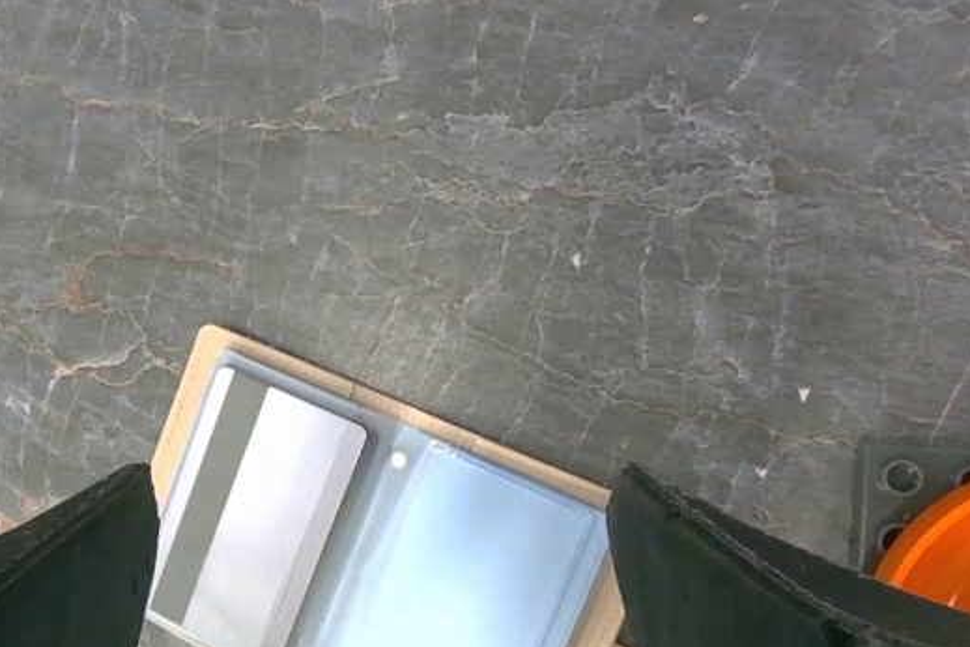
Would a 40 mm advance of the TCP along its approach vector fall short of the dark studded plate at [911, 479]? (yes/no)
No.

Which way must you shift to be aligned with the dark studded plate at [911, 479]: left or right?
right

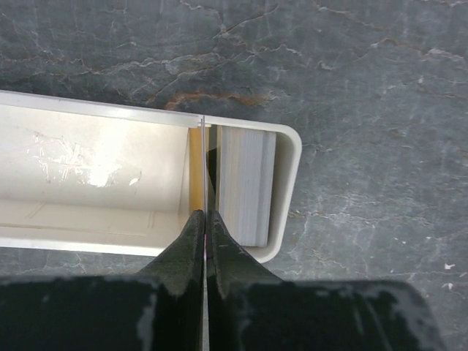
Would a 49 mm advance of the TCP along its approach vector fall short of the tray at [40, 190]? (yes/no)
Yes.

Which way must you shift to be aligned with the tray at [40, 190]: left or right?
left

